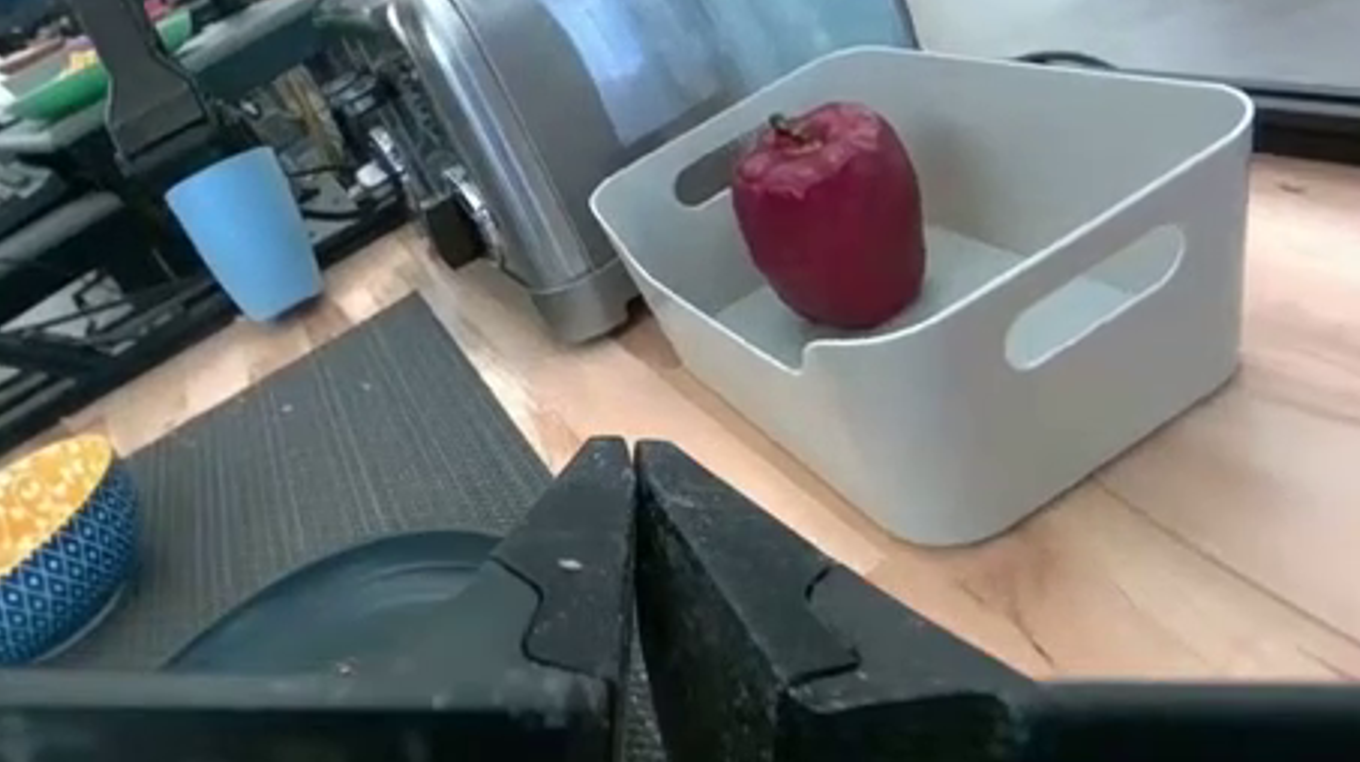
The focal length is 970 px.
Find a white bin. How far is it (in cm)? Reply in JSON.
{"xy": [953, 412], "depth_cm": 24.3}
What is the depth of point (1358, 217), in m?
0.313
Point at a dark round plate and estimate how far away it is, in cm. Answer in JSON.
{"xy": [337, 613], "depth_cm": 34.3}
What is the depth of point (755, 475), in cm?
33.3
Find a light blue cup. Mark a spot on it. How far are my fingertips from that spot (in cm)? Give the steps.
Where the fingertips would meet: pixel (635, 480), depth ≈ 10.9 cm
Light blue cup: pixel (232, 202), depth ≈ 65.8 cm
Forward = object depth - fingertip depth = 65.8 - 10.9 = 54.9 cm
Right of the fingertips ≈ -22.0 cm
Down from the fingertips ≈ -9.5 cm
Distance = sqrt(forward^2 + right^2 + down^2) = sqrt(54.9^2 + (-22.0)^2 + (-9.5)^2) = 59.9 cm
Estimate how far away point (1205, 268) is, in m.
0.252
